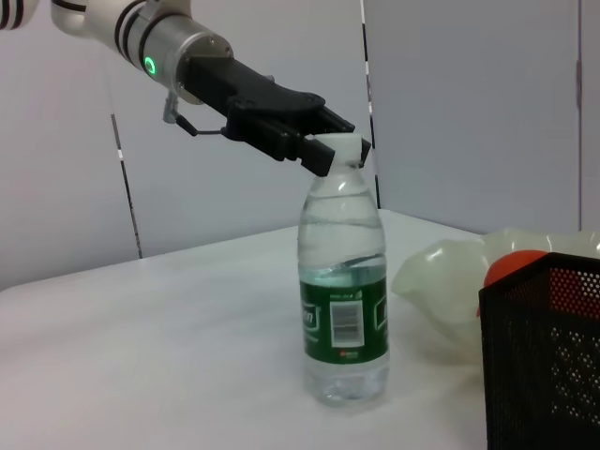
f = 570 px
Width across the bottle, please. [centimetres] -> 5.8 cm
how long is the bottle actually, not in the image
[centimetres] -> 18.5 cm
